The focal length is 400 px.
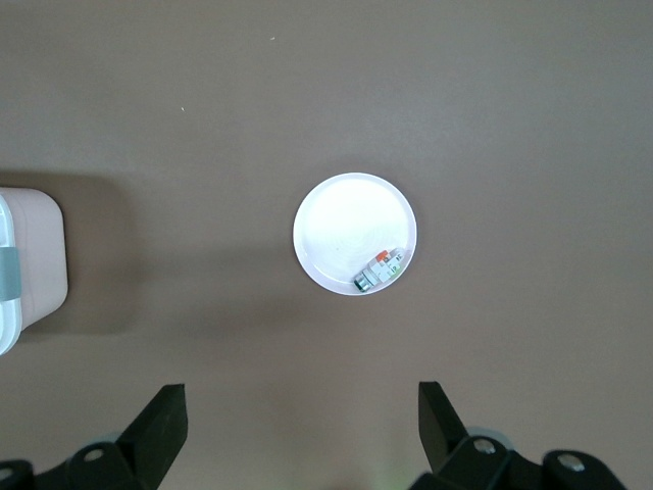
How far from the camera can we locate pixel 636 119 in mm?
568

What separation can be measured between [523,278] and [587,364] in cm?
18.2

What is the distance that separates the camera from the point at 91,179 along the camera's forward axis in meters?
0.60

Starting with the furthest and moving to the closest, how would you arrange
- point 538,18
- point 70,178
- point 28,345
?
1. point 28,345
2. point 70,178
3. point 538,18

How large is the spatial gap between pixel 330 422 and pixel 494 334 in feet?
1.00

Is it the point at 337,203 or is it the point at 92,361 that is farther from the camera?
the point at 92,361

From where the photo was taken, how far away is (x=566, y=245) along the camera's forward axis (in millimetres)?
600

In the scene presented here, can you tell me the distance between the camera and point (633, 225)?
1.942 feet

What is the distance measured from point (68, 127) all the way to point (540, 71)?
70.0 centimetres

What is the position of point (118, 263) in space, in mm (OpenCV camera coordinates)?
(-333, 27, 622)

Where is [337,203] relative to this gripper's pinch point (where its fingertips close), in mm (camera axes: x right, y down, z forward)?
(23, -124, 432)

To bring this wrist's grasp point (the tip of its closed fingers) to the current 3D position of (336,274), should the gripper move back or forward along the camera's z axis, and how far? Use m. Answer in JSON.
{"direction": "forward", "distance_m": 0.450}

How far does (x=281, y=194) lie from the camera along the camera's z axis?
599 millimetres

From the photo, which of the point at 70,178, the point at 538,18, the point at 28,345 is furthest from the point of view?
the point at 28,345

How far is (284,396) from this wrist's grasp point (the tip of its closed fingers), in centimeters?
52.5

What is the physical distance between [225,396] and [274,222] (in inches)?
11.96

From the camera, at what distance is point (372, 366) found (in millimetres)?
638

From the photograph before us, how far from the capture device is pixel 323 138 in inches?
22.99

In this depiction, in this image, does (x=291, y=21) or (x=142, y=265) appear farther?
(x=142, y=265)

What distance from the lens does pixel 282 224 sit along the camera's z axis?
0.61m

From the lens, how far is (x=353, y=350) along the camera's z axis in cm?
63.5

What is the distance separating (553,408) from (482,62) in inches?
21.90

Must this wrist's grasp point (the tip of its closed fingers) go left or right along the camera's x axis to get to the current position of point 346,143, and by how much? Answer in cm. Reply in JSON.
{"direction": "right", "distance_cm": 3.7}

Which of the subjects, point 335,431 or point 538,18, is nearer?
point 538,18

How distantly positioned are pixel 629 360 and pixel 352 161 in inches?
21.39

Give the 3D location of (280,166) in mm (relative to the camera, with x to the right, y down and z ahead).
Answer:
(-73, -120, 592)

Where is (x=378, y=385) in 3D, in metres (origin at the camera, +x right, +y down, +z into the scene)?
(0.080, 0.226, 0.643)
